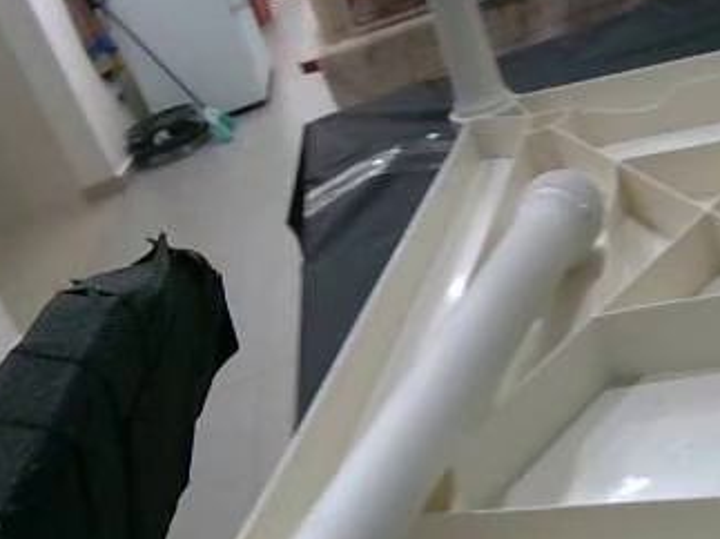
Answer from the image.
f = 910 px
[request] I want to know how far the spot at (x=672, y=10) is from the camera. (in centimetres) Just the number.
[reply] 85.0
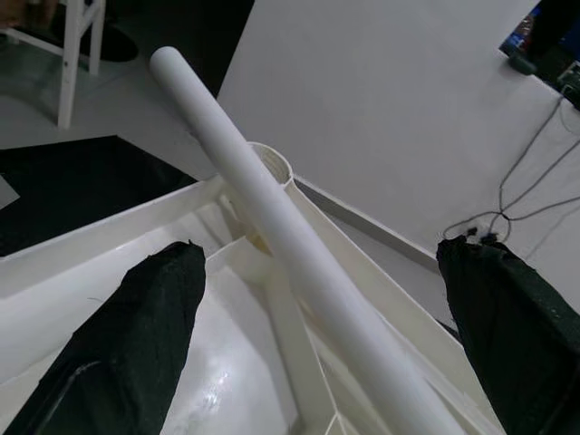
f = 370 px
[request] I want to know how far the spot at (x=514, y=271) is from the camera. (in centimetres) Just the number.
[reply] 7.6
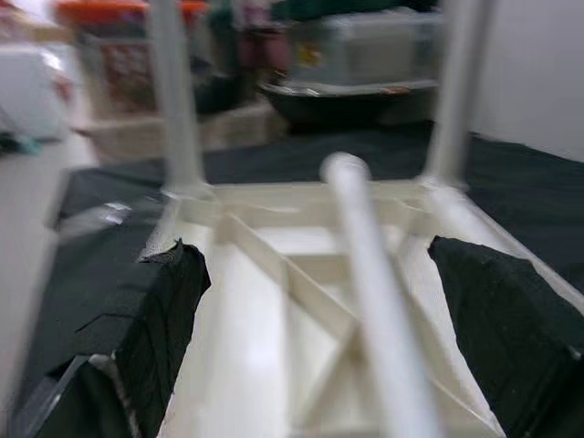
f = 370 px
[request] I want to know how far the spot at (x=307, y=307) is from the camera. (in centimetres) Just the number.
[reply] 30.3
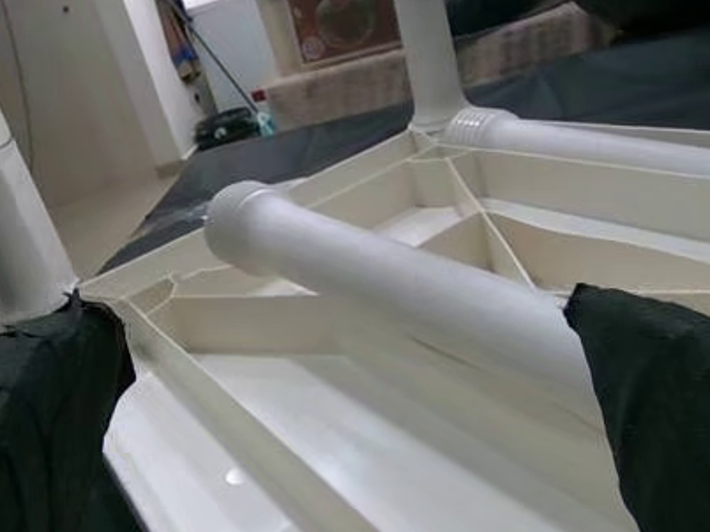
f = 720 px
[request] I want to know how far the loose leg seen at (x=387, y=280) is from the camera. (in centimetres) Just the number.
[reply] 27.9
